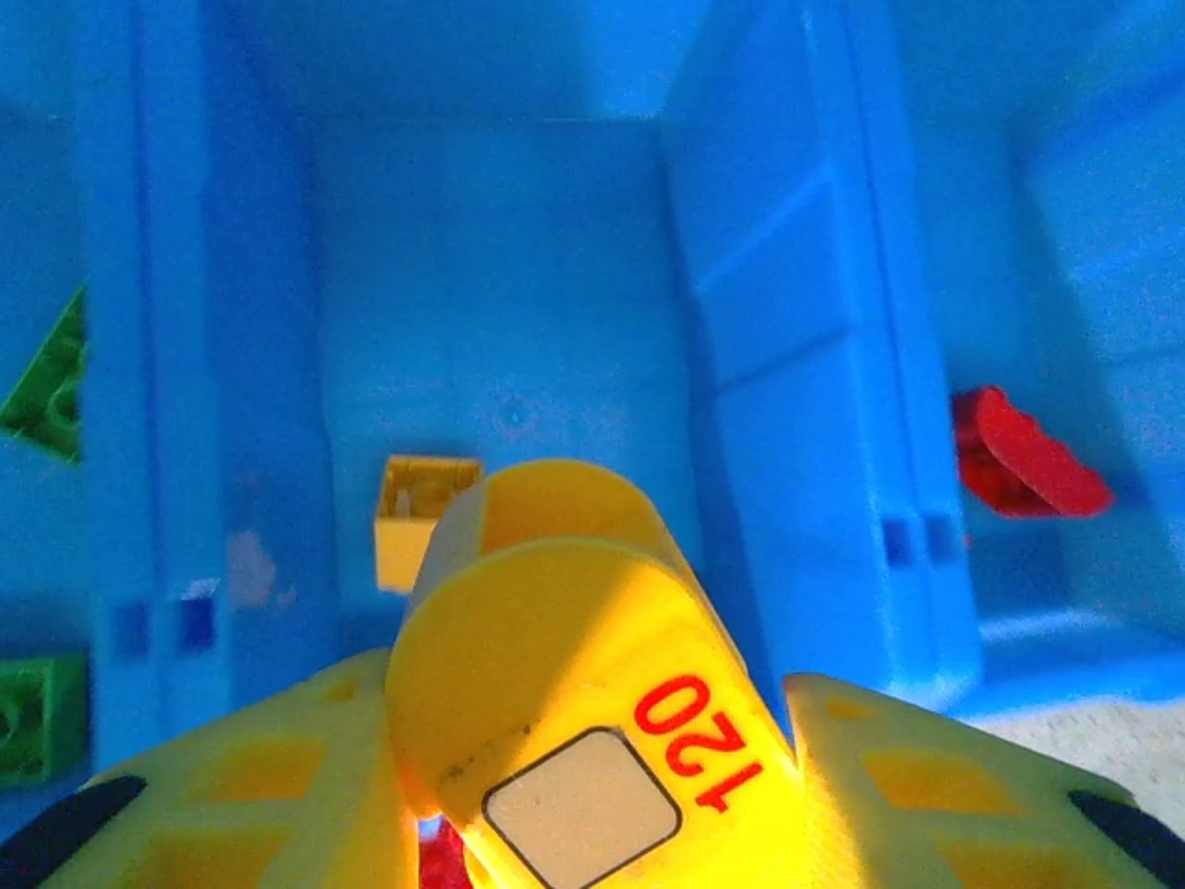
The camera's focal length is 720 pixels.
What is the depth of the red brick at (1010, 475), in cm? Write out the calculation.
Actual size: about 3.5 cm
Edge pixels: (986, 504), (1046, 434)
Size in the image = sqrt((1046 - 986)^2 + (504 - 434)^2) = 92 px
Distance = focal length * actual size / size in the image = 720 * 3.5 / 92 = 27.4 cm
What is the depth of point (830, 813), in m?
0.061
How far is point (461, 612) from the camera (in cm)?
7.4
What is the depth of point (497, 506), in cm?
10.4
